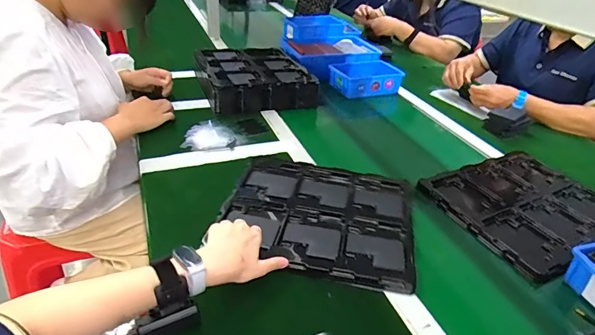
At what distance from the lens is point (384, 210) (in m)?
0.724

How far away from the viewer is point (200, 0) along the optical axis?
2.295m

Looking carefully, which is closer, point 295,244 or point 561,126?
point 295,244

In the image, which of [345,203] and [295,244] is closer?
[295,244]

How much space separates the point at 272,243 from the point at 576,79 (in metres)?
1.072

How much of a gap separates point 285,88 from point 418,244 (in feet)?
1.940

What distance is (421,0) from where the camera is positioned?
1.864 m

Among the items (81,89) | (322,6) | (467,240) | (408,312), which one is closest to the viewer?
(408,312)

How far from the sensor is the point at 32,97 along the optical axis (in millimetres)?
757

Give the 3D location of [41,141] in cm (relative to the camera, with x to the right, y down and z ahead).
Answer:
(-46.6, -4.7, 75.7)

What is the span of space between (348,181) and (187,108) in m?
0.513

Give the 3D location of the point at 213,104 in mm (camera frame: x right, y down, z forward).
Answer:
(-218, -164, 1067)

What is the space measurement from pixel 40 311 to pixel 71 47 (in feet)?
2.260

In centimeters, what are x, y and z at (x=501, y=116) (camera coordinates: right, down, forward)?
(54.0, -13.4, 105.3)

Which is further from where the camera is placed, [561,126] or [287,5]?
[287,5]

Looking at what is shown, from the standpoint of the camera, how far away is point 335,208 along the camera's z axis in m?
0.716

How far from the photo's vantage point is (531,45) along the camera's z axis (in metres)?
1.299

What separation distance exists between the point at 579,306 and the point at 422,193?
308mm

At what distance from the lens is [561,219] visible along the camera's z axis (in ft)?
2.453

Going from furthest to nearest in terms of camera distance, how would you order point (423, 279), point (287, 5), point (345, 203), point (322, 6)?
point (287, 5) > point (322, 6) > point (345, 203) > point (423, 279)

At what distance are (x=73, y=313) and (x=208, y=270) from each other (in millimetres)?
140

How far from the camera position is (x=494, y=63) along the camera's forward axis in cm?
144.3

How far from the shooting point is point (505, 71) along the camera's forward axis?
1384 millimetres
